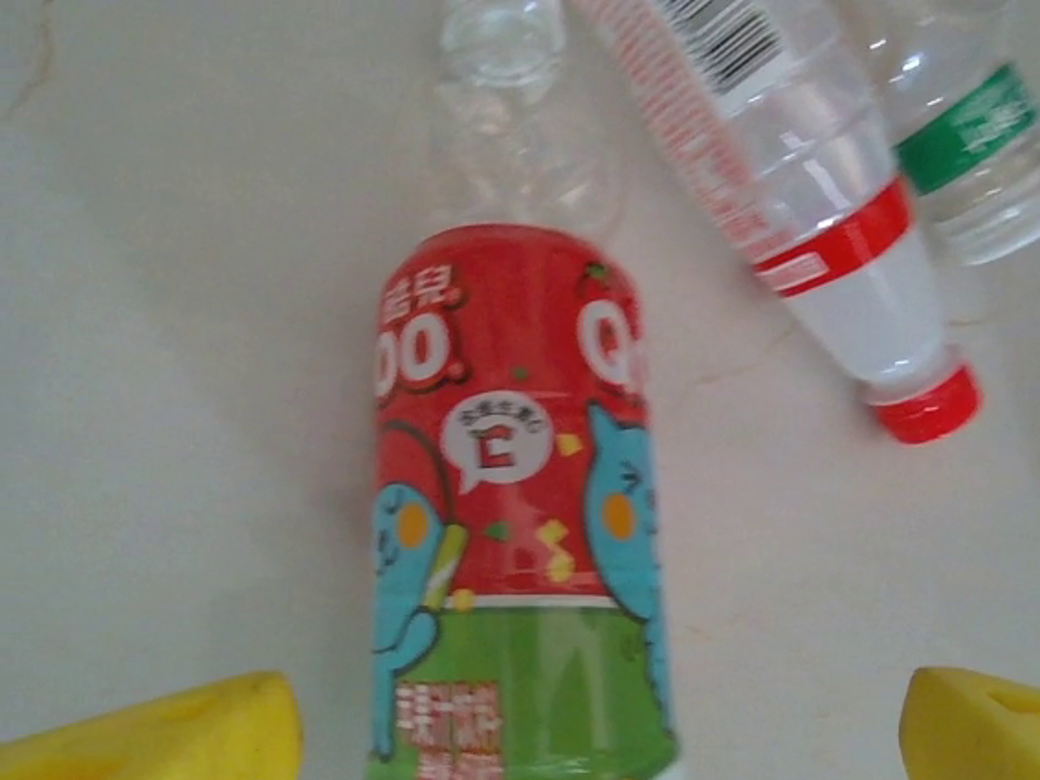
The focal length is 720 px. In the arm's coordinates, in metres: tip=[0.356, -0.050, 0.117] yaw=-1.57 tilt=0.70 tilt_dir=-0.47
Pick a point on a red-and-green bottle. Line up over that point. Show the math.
Red-and-green bottle: pixel (516, 588)
Going straight down, the gripper lands at: (536, 673)
Offset right in the picture: about -0.003 m
Offset up in the picture: about 0.014 m
Picture right, in the arm's axes = (cos(yaw), sin(yaw)) = (cos(-1.57), sin(-1.57)) = (0.001, -1.000)
Picture up, in the arm's axes = (-sin(yaw), cos(yaw)) = (1.000, 0.001)
Move = offset right * picture right + offset up * picture up = -0.003 * (0.001, -1.000) + 0.014 * (1.000, 0.001) = (0.014, 0.003) m
Target = tip + move = (0.356, -0.050) + (0.014, 0.003) = (0.370, -0.047) m
Distance to move = sqrt(0.014^2 + 0.003^2) = 0.014 m
Lined up before moving (within 0.02 m)? 0.014 < 0.02, so yes
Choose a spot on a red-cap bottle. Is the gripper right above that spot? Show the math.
Red-cap bottle: pixel (826, 241)
Going straight down, the gripper lands at: (536, 673)
Offset right in the picture: about 0.086 m
Offset up in the picture: about 0.101 m
Picture right, in the arm's axes = (cos(yaw), sin(yaw)) = (cos(-1.57), sin(-1.57)) = (0.001, -1.000)
Picture up, in the arm's axes = (-sin(yaw), cos(yaw)) = (1.000, 0.001)
Move = offset right * picture right + offset up * picture up = 0.086 * (0.001, -1.000) + 0.101 * (1.000, 0.001) = (0.101, -0.086) m
Target = tip + move = (0.356, -0.050) + (0.101, -0.086) = (0.457, -0.136) m
Distance to move = sqrt(0.101^2 + (-0.086)^2) = 0.133 m
Lined up (within 0.02 m)? 0.133 >= 0.02, so no
